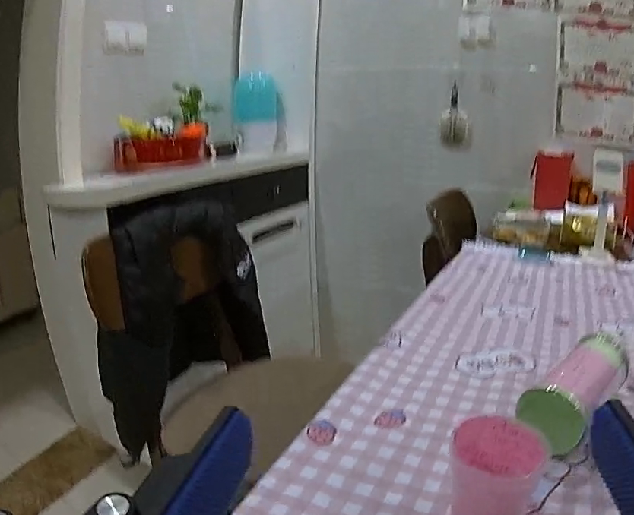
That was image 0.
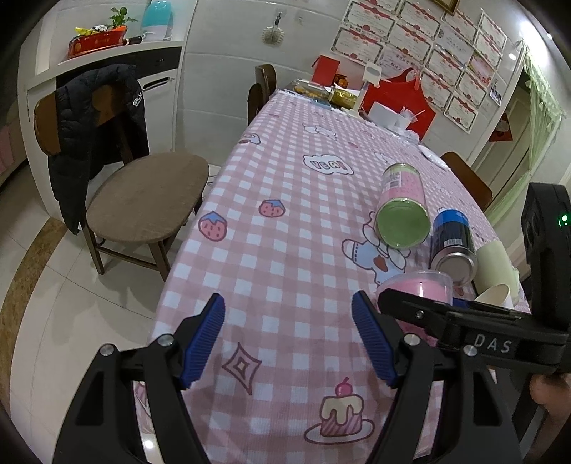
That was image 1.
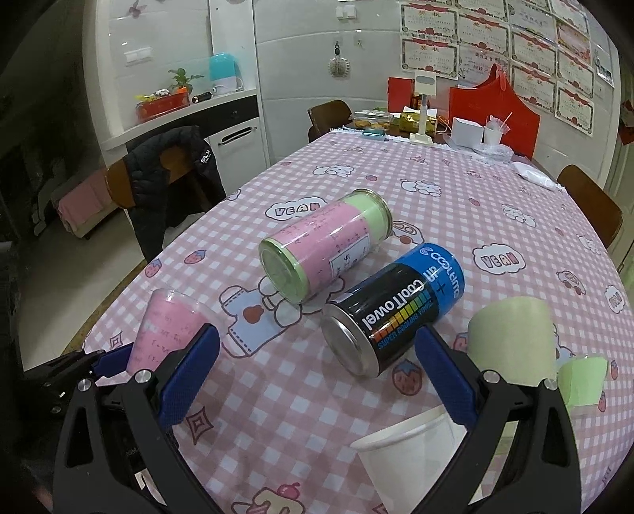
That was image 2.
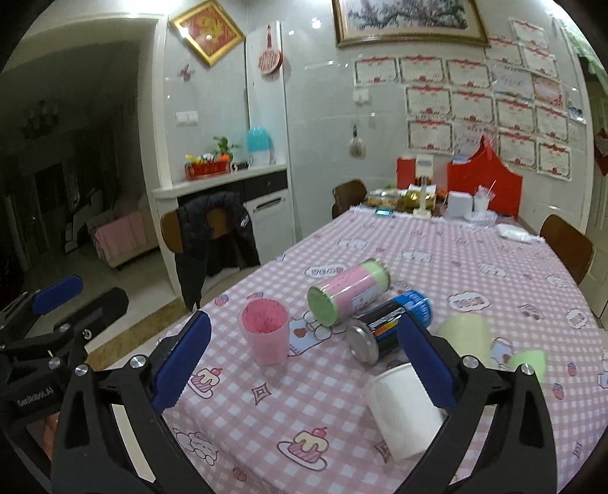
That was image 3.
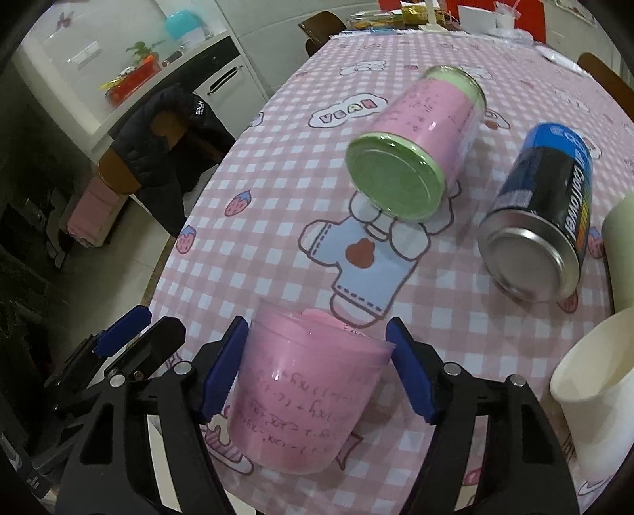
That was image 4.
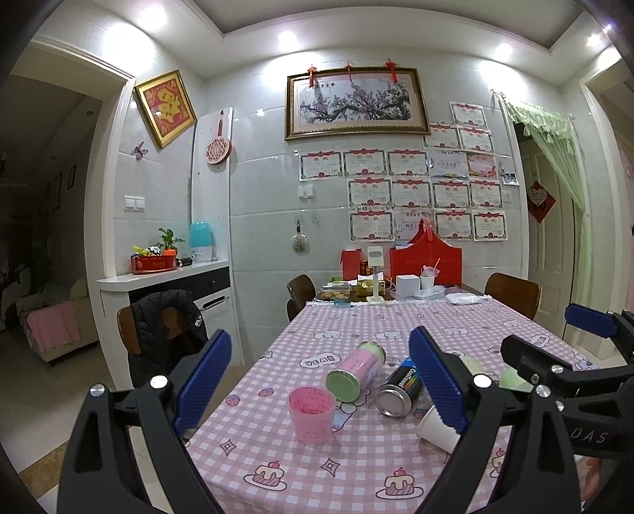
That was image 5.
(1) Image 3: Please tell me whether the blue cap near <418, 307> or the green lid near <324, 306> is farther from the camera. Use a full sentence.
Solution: Between the blue cap near <418, 307> and the green lid near <324, 306>, the one lying at greater depth is the green lid.
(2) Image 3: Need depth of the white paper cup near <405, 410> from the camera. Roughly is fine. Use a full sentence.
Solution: The white paper cup near <405, 410> is at a depth of 15 cm.
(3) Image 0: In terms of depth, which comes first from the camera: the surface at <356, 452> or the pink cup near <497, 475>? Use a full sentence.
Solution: Between the surface at <356, 452> and the pink cup near <497, 475>, the one closer to the camera is the pink cup near <497, 475>.
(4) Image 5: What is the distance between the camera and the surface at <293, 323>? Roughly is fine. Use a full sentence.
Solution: The z-distance from the camera to the surface at <293, 323> is 80 cm.
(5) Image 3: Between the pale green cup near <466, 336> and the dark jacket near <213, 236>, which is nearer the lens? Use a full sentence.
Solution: Comparing the dark jacket near <213, 236> and the pale green cup near <466, 336>, the smaller distance from the camera belongs to the pale green cup.
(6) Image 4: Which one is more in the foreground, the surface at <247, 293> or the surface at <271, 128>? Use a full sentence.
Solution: Comparing the surface at <247, 293> with the surface at <271, 128>, the nearer to the camera is the surface at <247, 293>.
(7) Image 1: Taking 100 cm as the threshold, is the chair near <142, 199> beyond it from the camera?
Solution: no
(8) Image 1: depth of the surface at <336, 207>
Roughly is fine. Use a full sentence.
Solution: The surface at <336, 207> has a depth from the camera of 26 cm.
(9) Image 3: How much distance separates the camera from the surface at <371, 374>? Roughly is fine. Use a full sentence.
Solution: From the lens, the surface at <371, 374> is about 25 cm away.
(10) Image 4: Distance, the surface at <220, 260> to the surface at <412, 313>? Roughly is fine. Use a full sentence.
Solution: The surface at <412, 313> lies at a distance from the surface at <220, 260> of about 15 cm.
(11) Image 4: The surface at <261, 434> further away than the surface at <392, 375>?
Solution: no
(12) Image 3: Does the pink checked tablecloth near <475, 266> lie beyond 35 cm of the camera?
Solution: yes
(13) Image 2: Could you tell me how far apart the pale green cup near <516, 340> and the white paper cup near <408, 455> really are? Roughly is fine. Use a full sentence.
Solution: Measured point to point, the pale green cup near <516, 340> and the white paper cup near <408, 455> are 10 cm apart.
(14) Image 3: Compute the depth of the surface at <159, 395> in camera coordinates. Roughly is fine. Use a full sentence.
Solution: From the lens, the surface at <159, 395> is about 6 cm away.
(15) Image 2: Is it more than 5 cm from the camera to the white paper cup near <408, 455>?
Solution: yes
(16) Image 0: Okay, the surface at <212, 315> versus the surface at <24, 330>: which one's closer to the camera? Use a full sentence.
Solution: Depth-wise, of the surface at <212, 315> and the surface at <24, 330>, the nearer is the surface at <212, 315>.
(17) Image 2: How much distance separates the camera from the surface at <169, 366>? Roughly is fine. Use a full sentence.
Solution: The camera is separated from the surface at <169, 366> by 7 cm.
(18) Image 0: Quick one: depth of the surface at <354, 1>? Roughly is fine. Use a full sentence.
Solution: The picture puts the surface at <354, 1> at a depth of 146 cm.
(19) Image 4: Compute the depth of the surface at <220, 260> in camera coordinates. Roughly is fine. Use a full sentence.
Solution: The surface at <220, 260> has a depth from the camera of 19 cm.
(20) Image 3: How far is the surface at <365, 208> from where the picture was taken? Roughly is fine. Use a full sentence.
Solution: Along the camera's viewing axis, the surface at <365, 208> is 91 cm out.
